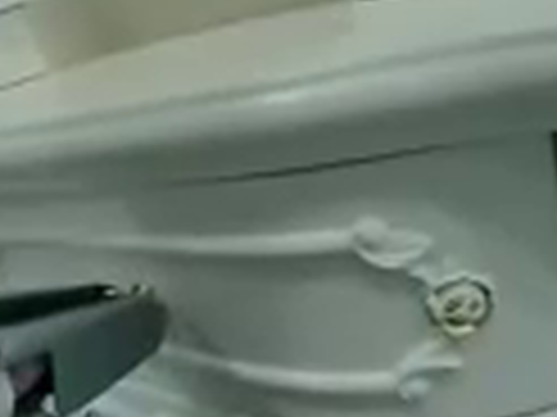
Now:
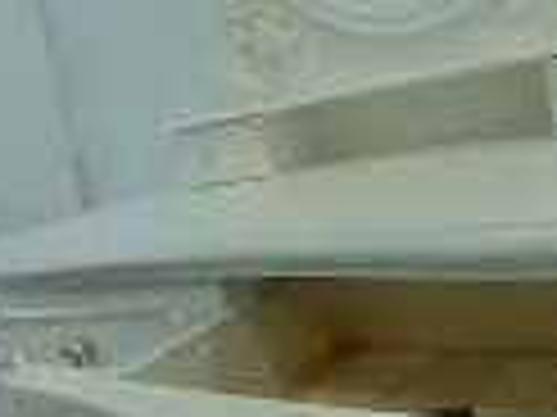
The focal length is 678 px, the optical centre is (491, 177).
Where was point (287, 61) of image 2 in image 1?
out of view
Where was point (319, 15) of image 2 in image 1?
out of view
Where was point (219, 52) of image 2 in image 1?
out of view
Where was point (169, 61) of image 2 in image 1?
out of view
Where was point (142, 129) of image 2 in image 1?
out of view
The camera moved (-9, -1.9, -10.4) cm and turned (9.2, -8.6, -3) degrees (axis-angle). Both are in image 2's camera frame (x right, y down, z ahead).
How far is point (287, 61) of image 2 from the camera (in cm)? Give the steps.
Same point in image 1: out of view, so can't triangulate
Depth ≈ 91.7 cm
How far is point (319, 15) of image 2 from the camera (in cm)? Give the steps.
Same point in image 1: out of view, so can't triangulate
Depth ≈ 88.3 cm
